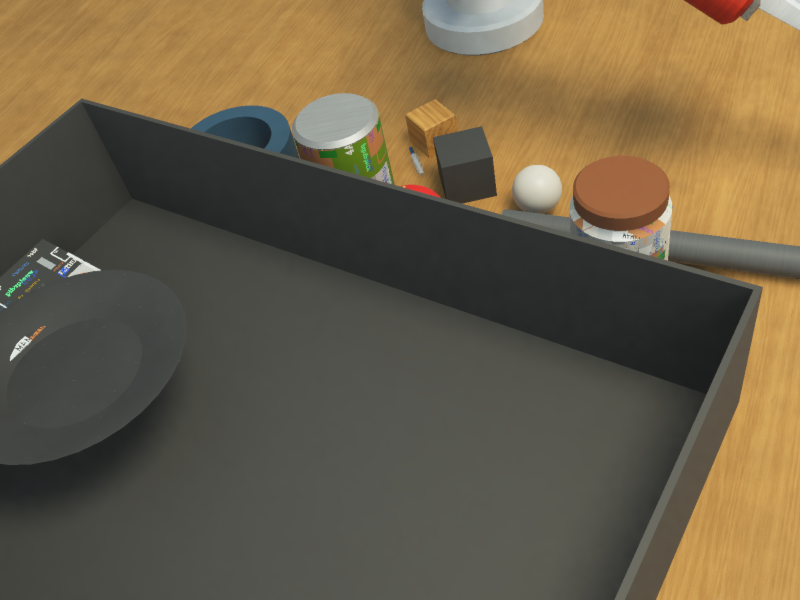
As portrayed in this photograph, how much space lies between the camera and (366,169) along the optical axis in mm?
726

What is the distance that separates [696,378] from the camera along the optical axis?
605 mm

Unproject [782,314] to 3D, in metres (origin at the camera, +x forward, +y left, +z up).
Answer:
(0.650, -0.285, -0.011)

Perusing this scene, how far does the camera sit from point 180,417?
676 mm

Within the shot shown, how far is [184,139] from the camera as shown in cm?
73.9

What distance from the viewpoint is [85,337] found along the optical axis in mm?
665

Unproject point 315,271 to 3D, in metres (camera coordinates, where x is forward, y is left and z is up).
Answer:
(0.759, 0.074, 0.025)

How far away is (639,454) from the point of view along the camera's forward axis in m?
0.59

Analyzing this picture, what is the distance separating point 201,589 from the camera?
0.58m

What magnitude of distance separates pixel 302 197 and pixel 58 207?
0.25m

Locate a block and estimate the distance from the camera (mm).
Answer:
(465,165), 759 mm

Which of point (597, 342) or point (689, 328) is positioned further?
point (597, 342)

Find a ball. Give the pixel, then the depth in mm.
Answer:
[537,189], 733 mm

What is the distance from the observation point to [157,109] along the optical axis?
97.9 centimetres

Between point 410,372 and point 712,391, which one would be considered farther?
point 410,372

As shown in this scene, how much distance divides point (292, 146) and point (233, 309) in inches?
7.15

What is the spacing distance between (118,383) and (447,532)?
0.26m

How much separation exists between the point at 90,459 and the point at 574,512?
36.3 centimetres

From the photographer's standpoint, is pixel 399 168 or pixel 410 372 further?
pixel 399 168
